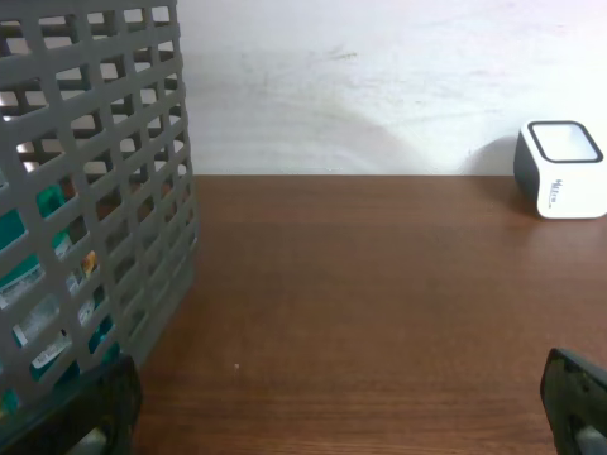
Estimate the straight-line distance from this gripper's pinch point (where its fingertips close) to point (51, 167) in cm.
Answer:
17.8

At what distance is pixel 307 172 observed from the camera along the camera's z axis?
0.65 metres

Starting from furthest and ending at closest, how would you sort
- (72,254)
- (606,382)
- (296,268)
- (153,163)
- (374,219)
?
(374,219) > (296,268) > (153,163) > (72,254) > (606,382)

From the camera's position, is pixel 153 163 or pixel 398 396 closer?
pixel 398 396

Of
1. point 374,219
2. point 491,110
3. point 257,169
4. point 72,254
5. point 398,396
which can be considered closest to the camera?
point 72,254

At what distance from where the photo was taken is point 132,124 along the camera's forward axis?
0.886 feet

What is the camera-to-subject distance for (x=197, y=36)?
1.875ft

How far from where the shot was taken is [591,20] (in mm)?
477

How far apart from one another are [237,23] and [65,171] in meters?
0.42

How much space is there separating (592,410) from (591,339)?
301 mm

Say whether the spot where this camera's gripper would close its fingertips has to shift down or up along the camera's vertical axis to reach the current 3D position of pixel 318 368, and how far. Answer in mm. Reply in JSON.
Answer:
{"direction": "down", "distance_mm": 74}

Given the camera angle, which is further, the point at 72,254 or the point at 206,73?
the point at 206,73

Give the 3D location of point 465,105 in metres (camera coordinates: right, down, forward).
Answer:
(0.228, -0.172, 0.556)

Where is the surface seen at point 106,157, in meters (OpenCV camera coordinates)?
(-0.115, -0.041, 0.253)

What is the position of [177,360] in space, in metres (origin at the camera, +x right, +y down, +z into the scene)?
(-0.099, 0.106, 0.335)

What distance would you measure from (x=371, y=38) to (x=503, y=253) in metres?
0.33

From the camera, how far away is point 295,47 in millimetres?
557

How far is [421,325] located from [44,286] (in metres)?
0.27

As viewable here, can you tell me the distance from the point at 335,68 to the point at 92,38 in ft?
1.26

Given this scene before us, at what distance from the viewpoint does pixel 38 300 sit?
0.662ft

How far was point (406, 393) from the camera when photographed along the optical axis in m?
0.28

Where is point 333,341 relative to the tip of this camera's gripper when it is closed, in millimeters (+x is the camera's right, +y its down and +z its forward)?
(16, 60, 241)

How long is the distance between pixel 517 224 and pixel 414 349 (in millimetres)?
245

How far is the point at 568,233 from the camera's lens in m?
0.44

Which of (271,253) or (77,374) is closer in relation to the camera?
(77,374)

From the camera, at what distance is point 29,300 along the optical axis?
19.8 centimetres

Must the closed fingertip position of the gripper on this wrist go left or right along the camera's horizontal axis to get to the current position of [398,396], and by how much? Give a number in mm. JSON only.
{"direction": "right", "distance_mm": 59}
